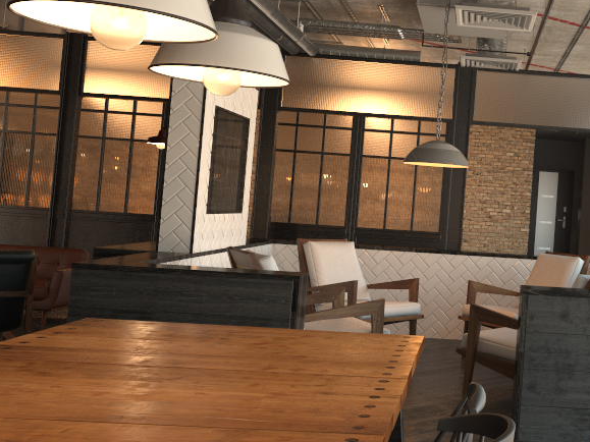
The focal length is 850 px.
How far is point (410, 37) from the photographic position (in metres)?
8.31

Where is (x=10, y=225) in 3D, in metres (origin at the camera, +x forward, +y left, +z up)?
(10.75, 3.02, -0.02)

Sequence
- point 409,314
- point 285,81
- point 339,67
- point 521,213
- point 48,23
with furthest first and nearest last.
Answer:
point 521,213 → point 339,67 → point 409,314 → point 285,81 → point 48,23

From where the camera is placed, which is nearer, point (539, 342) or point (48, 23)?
point (48, 23)

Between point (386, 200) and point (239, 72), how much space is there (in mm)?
7565

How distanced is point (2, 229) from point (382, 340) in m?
8.59

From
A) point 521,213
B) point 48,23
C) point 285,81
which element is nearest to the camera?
point 48,23

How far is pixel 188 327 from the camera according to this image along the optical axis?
3.07 metres

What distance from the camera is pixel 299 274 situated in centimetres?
482

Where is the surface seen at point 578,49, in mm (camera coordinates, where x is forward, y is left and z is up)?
(8925, -3061, 1902)

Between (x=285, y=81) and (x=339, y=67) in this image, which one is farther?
(x=339, y=67)

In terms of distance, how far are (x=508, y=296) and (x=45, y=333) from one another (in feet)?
18.6

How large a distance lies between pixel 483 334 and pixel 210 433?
12.7ft

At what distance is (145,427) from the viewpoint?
179cm

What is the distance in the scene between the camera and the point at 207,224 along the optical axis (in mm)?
6337

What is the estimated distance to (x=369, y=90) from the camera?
29.1ft

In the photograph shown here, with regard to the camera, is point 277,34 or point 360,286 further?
point 277,34

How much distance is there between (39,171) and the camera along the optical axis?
10.7 metres

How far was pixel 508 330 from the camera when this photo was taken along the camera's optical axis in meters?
5.54

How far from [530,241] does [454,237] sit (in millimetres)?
7404

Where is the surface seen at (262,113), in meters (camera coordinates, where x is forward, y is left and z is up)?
(9.08, 0.31, 1.10)

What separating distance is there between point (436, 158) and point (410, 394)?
5.54 feet

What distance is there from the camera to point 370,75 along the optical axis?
886 cm
